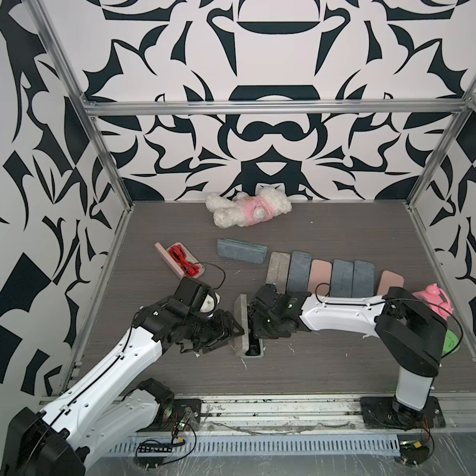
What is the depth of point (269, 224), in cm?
113.8
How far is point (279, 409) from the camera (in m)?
0.764
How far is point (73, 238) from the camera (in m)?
0.927
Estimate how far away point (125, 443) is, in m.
0.715
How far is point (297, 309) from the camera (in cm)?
64.4
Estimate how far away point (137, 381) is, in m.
0.501
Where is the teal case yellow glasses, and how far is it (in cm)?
(279, 267), 99.5 cm
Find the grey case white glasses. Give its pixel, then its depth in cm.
(300, 261), 101.2 cm
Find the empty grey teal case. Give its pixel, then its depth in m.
(236, 250), 0.999 m
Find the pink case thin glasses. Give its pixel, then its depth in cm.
(320, 269), 99.4 cm
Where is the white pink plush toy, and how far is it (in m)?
(240, 211), 1.071 m
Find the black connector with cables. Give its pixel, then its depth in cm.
(146, 447), 73.5 cm
